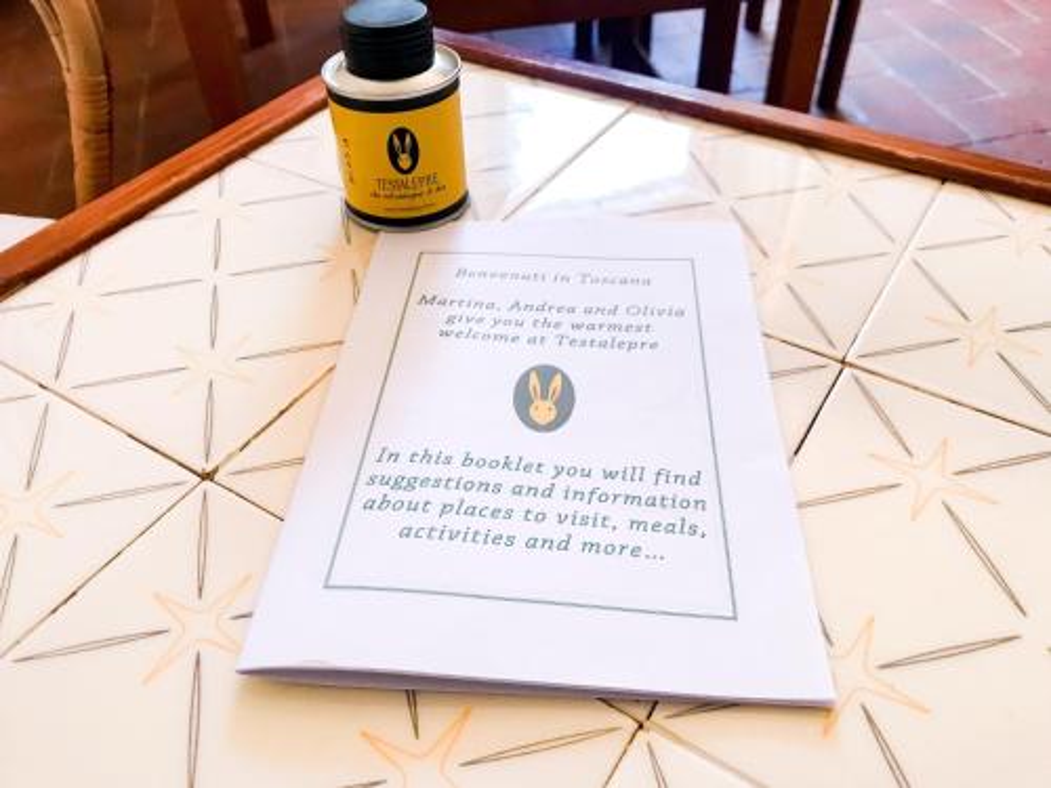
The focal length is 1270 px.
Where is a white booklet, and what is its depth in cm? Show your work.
Location: (547, 478)
Endpoints: (286, 524), (778, 436)
Size in pixels = sqrt((778 - 286)^2 + (524 - 436)^2) = 500 px
True size: about 15.0 cm
Depth = focal length * true size / size in pixels = 1270 * 15.0 / 500 = 38.1 cm
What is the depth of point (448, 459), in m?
0.389
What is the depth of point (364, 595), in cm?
35.5
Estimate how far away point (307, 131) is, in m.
0.553
